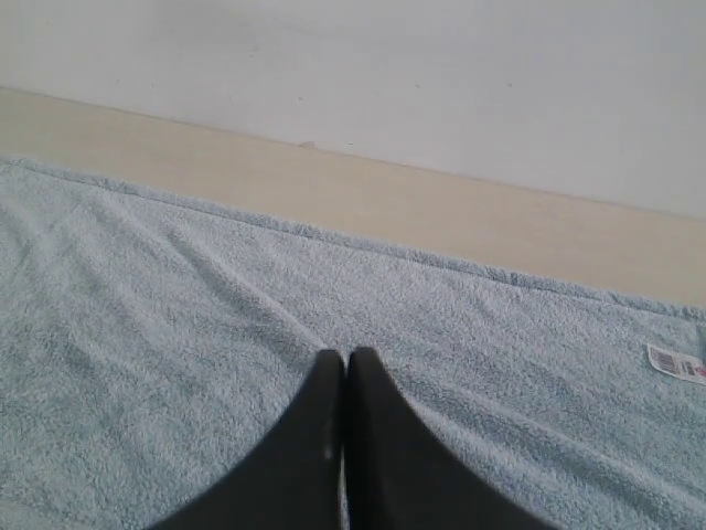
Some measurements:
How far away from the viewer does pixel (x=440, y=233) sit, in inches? 22.0 inches
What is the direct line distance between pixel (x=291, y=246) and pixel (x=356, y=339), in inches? 5.3 inches
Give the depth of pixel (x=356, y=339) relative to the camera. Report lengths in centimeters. 42.5 centimeters
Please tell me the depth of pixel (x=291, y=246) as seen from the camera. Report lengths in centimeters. 52.1 centimeters
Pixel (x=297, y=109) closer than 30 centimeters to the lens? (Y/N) N
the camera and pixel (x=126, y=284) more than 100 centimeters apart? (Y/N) N
